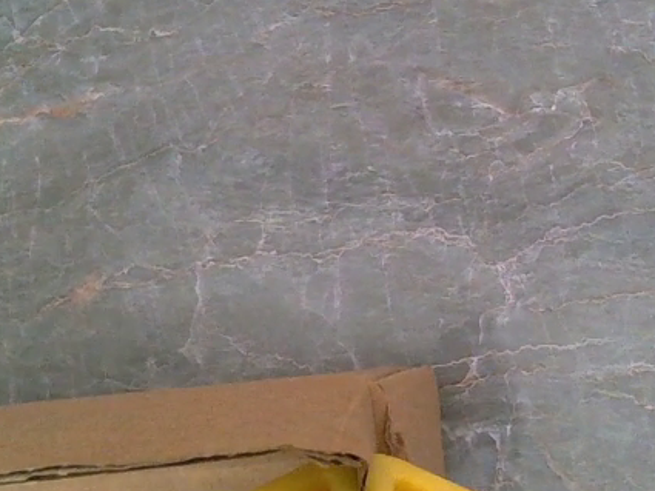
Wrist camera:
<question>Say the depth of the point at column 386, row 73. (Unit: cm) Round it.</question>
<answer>About 30 cm</answer>
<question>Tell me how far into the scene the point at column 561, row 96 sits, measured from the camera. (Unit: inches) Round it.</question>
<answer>About 11 in</answer>
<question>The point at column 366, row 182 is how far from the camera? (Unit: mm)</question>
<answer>About 289 mm</answer>
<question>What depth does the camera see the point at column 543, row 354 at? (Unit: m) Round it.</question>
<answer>About 0.26 m</answer>
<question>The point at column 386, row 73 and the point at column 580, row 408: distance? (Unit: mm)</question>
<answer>About 180 mm</answer>
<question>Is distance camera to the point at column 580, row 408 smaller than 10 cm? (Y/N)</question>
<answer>N</answer>
